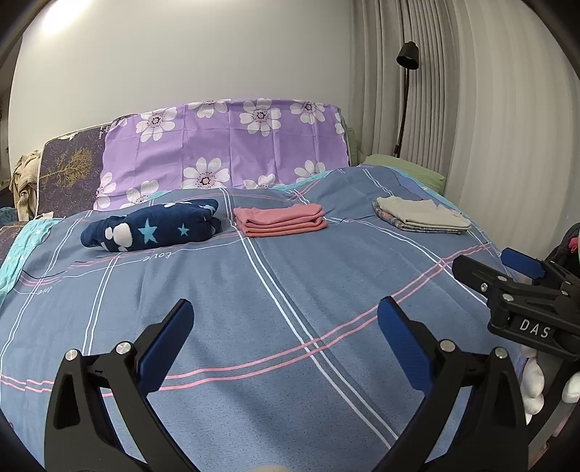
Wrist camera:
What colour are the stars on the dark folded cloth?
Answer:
Light blue
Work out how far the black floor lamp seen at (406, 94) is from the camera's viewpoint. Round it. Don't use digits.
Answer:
Forty inches.
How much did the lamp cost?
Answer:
Can't tell from the photo
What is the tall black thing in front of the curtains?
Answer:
A lamp
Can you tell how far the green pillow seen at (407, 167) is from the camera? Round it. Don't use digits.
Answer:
Thirty-nine inches.
